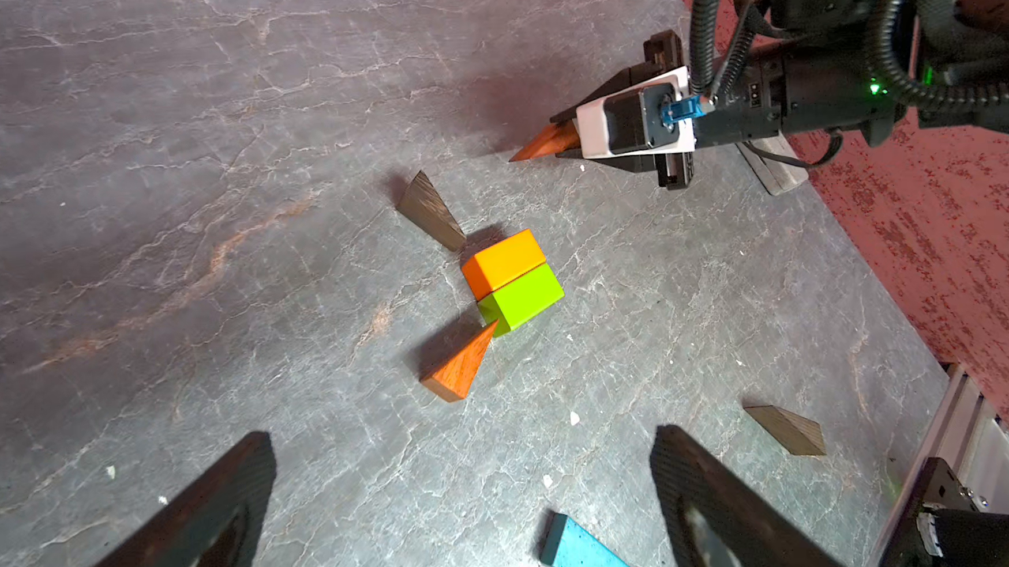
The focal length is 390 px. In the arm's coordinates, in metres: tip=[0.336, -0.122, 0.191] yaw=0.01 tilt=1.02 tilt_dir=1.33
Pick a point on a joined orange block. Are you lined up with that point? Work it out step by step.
Joined orange block: pixel (511, 257)
Where the gripper would land if lowered vertically: (358, 452)
Offset right in the image ≈ 0.100 m
Offset up in the image ≈ 0.127 m
Image right, in the arm's axes = (cos(yaw), sin(yaw)) = (cos(0.01), sin(0.01)) = (1.000, 0.010)
Image up, in the arm's axes = (-sin(yaw), cos(yaw)) = (-0.010, 1.000)
Move = offset right × image right + offset up × image up = 0.100 × (1.000, 0.010) + 0.127 × (-0.010, 1.000) = (0.099, 0.128) m
New position = tip + move = (0.336, -0.122) + (0.099, 0.128) = (0.435, 0.006) m
Length of the move = √(0.099² + 0.128²) = 0.162 m
Lined up (within 0.02 m)? 0.162 ≥ 0.02, so no
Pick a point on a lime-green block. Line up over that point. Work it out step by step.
Lime-green block: pixel (520, 301)
Where the gripper would land if lowered vertically: (358, 452)
Offset right in the image ≈ 0.106 m
Offset up in the image ≈ 0.095 m
Image right, in the arm's axes = (cos(yaw), sin(yaw)) = (cos(0.01), sin(0.01)) = (1.000, 0.010)
Image up, in the arm's axes = (-sin(yaw), cos(yaw)) = (-0.010, 1.000)
Move = offset right × image right + offset up × image up = 0.106 × (1.000, 0.010) + 0.095 × (-0.010, 1.000) = (0.105, 0.096) m
New position = tip + move = (0.336, -0.122) + (0.105, 0.096) = (0.441, -0.026) m
Length of the move = √(0.105² + 0.096²) = 0.142 m
Lined up before the move (within 0.02 m)? 0.142 ≥ 0.02, so no
